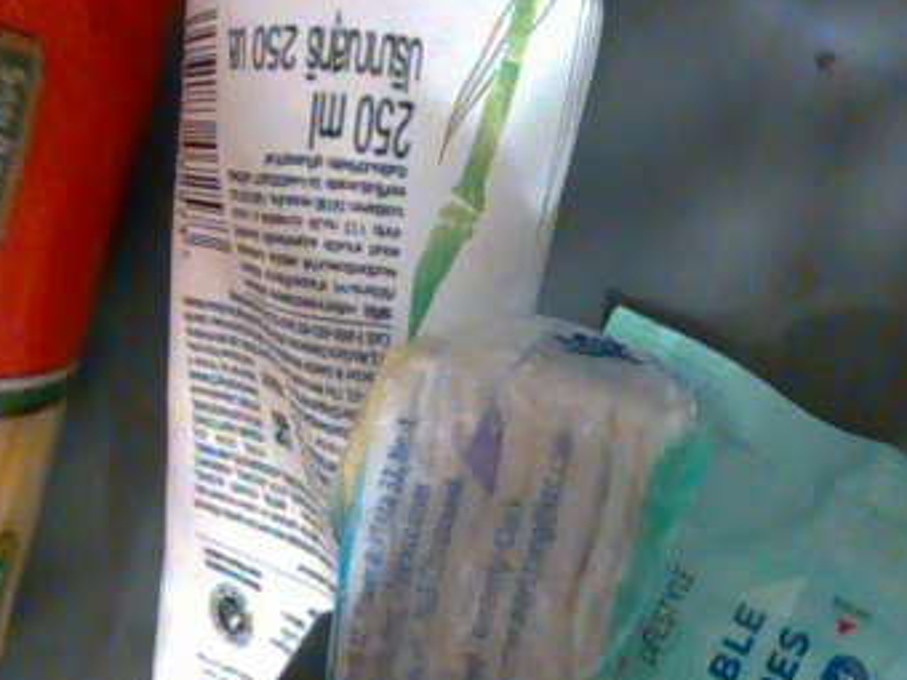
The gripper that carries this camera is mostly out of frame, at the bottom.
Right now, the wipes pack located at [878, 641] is 50 millimetres from the gripper tips.
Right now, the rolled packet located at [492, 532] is 40 millimetres from the gripper tips.
